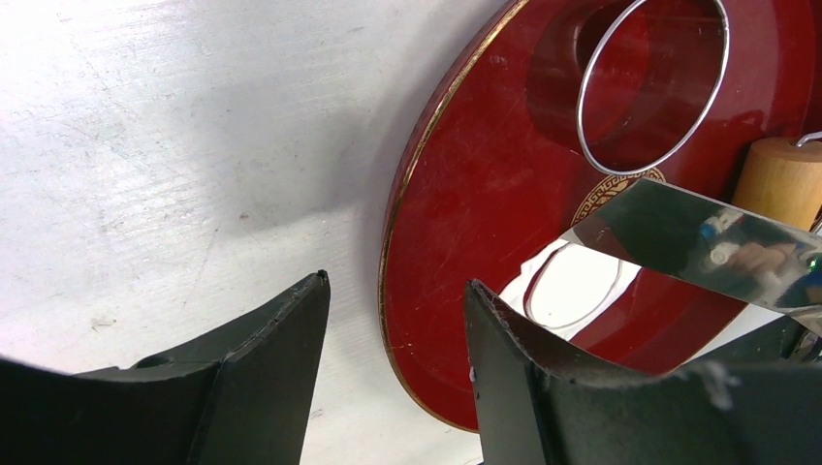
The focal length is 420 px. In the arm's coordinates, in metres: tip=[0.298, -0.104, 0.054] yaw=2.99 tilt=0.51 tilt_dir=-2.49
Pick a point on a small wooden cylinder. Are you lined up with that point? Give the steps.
Small wooden cylinder: at (777, 193)
Where the gripper would land: (377, 256)
Offset right in the image ≈ 0.234 m
Offset up in the image ≈ -0.006 m, after correcting for the viewing angle (in raw pixels, the point is above the landing spot)
Image right, in the arm's axes = (cos(yaw), sin(yaw)) = (cos(2.99), sin(2.99)) = (-0.989, 0.151)
Image up, in the arm's axes = (-sin(yaw), cos(yaw)) = (-0.151, -0.989)
Move = offset right × image right + offset up × image up = 0.234 × (-0.989, 0.151) + (-0.006) × (-0.151, -0.989) = (-0.231, 0.041) m
Goal = tip + move = (0.298, -0.104) + (-0.231, 0.041) = (0.067, -0.063) m
Distance to move = √((-0.231)² + 0.041²) = 0.235 m
Lined up (within 0.02 m)? 0.235 ≥ 0.02, so no
